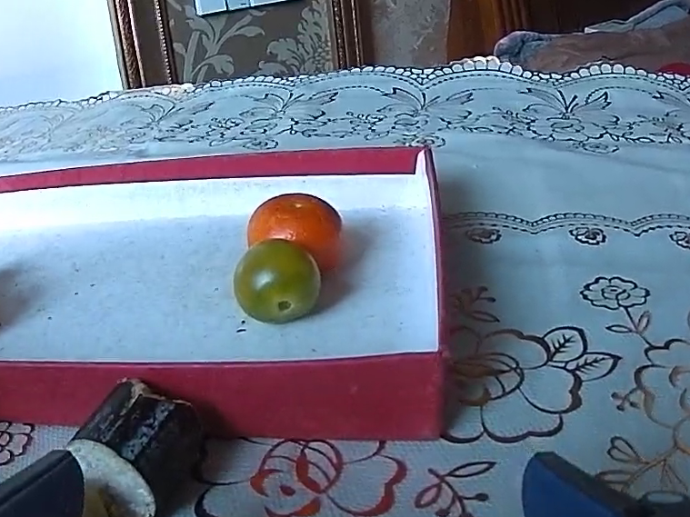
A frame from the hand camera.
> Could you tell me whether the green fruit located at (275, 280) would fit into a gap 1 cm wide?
no
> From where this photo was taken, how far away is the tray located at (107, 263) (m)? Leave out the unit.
0.344
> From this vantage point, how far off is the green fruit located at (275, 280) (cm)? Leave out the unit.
26.1
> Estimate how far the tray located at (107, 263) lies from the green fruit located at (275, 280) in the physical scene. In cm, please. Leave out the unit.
12.3
